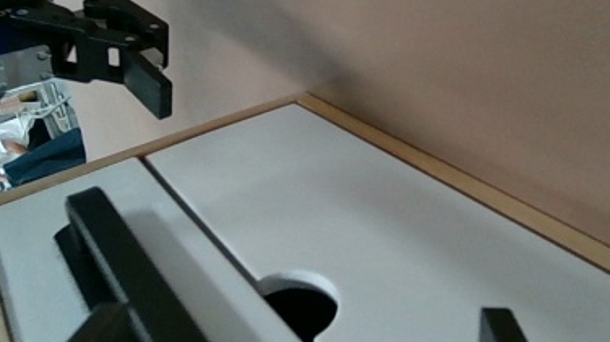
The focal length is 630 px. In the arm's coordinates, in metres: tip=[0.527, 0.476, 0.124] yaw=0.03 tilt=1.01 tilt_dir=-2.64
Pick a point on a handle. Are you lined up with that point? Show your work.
Handle: pixel (161, 328)
Spot straight below the gripper: (309, 323)
Error right in the picture ~ -0.026 m
Error up in the picture ~ -0.006 m
Picture right, in the arm's axes = (cos(yaw), sin(yaw)) = (cos(0.03), sin(0.03)) = (1.000, 0.030)
Picture up, in the arm's axes = (-sin(yaw), cos(yaw)) = (-0.030, 1.000)
Move = error right * picture right + error up * picture up = -0.026 * (1.000, 0.030) + (-0.006) * (-0.030, 1.000) = (-0.026, -0.007) m
New position = tip + move = (0.527, 0.476) + (-0.026, -0.007) = (0.501, 0.469) m
Length of the move = sqrt((-0.026)**2 + (-0.007)**2) = 0.027 m
Lined up (within 0.02 m)? 0.027 >= 0.02, so no
